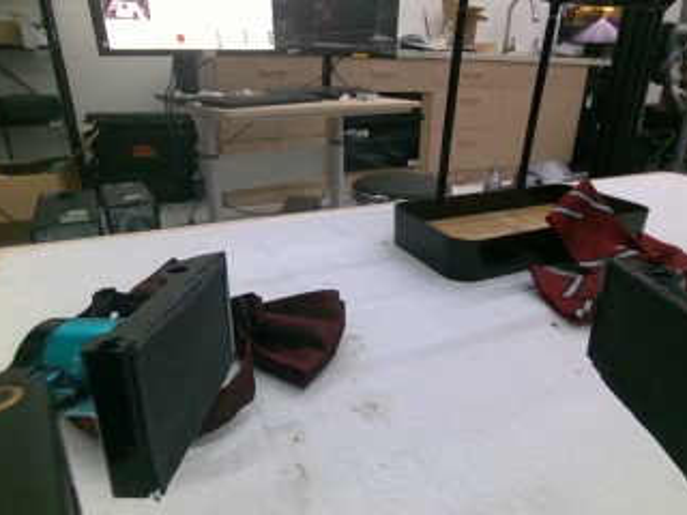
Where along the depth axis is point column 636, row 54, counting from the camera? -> About 1.51 meters.
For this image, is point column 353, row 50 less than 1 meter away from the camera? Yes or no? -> No.
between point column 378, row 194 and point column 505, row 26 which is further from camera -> Point column 505, row 26.
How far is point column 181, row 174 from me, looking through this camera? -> About 2.65 meters.
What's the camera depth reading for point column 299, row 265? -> About 0.33 meters.
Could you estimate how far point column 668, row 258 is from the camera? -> About 0.31 meters.
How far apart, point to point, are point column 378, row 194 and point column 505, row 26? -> About 2.33 meters.
